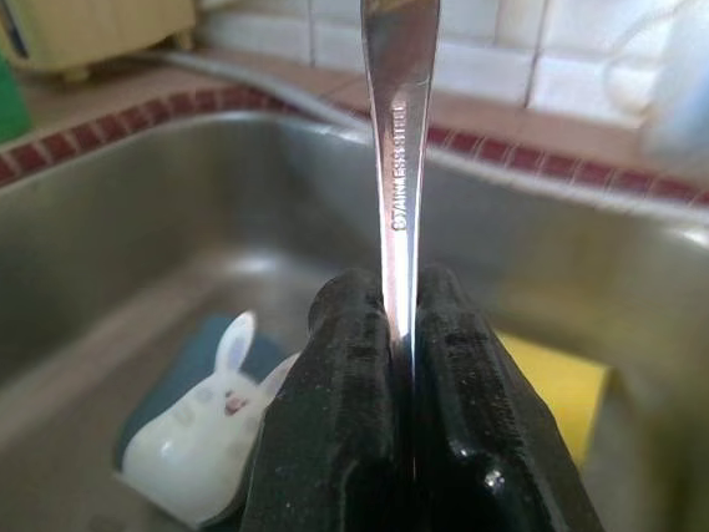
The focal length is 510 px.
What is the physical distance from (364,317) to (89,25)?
0.39 metres

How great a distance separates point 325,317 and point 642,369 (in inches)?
10.57

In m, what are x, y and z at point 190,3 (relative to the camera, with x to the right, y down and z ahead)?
(-0.144, -0.231, 0.436)

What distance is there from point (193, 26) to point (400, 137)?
45.4 centimetres

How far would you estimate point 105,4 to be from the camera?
36.9 centimetres

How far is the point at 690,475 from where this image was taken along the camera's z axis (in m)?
0.23

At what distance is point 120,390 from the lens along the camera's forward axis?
0.34 meters

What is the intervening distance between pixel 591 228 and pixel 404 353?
8.47 inches

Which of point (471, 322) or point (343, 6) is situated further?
point (343, 6)

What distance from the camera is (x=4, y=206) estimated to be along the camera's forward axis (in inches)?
11.62

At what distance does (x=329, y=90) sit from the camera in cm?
37.7

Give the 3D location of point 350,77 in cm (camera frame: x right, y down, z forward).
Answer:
(-0.3, -14.9, 39.7)

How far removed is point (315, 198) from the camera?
37.4 cm

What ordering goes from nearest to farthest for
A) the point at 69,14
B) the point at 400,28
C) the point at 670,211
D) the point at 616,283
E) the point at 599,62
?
the point at 400,28 → the point at 670,211 → the point at 616,283 → the point at 599,62 → the point at 69,14

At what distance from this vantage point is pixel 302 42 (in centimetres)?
42.4

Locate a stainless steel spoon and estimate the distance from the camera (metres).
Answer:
(396, 131), 0.096 metres

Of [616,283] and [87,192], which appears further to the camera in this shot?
[87,192]

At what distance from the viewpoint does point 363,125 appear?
0.32 m
